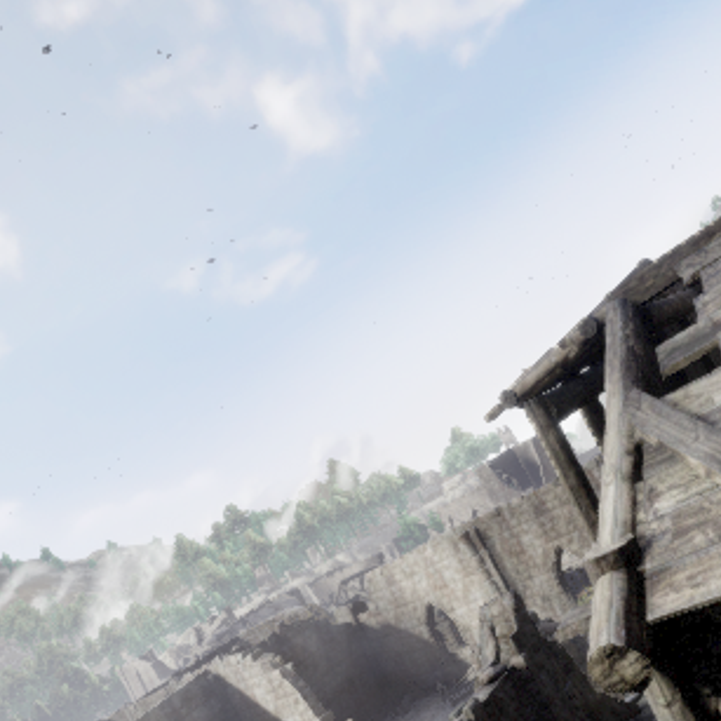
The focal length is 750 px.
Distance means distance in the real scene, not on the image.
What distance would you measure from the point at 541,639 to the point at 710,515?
13.6 metres

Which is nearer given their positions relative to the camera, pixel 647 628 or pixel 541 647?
pixel 647 628

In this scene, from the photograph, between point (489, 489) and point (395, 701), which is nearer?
point (395, 701)

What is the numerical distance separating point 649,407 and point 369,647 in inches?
1425

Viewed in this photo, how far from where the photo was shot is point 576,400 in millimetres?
13295

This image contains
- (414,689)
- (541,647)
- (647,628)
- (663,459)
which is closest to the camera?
(647,628)

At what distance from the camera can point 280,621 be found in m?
44.4

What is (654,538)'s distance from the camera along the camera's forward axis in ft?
22.5

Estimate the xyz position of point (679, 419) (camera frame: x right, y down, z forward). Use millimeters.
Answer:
(3397, 654, 7758)

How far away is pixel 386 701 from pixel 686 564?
3669 centimetres

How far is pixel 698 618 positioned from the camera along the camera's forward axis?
6456 millimetres

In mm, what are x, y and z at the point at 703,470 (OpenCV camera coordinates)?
(3259, 1073, 6890)

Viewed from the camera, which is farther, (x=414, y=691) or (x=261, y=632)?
(x=261, y=632)

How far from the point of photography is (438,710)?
112 ft

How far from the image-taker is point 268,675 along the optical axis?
104 ft

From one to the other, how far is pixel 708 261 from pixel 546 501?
82.5ft

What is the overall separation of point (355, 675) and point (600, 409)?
3059cm

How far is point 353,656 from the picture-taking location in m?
40.2

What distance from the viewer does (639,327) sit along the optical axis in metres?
10.6

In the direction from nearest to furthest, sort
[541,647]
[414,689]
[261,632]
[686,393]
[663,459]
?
[663,459], [686,393], [541,647], [414,689], [261,632]

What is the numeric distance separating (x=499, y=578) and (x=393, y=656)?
9.01 metres

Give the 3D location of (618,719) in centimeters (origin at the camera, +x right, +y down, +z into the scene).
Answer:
(709, 989, 1950)

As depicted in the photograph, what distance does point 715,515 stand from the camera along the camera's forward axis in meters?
6.50
